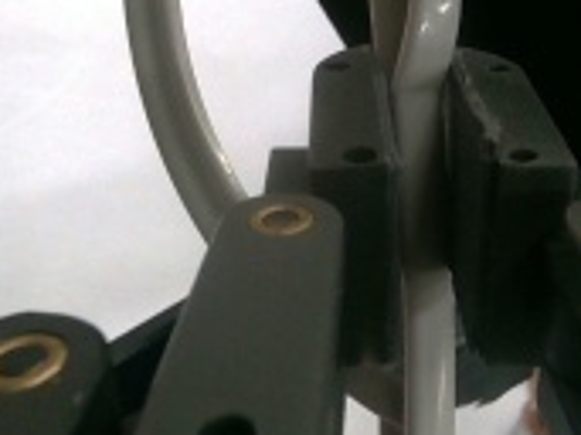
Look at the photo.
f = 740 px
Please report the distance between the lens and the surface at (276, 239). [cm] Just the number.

7.7

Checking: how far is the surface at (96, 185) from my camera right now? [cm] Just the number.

32.3

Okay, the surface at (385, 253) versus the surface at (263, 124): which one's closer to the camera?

surface at (385, 253)

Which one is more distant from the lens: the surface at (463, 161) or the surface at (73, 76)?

surface at (73, 76)

